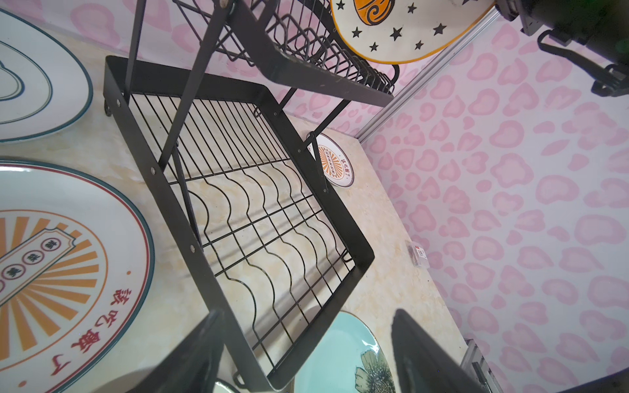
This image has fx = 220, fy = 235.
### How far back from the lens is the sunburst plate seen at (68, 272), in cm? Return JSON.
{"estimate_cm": 20.5}

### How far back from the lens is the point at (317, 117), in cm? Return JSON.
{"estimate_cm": 73.2}

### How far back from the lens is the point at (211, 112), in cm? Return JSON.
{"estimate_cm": 41.4}

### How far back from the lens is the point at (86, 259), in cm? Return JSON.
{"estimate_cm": 21.6}

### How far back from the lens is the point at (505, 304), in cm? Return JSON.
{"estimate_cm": 60.4}

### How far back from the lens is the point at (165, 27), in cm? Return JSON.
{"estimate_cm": 39.4}

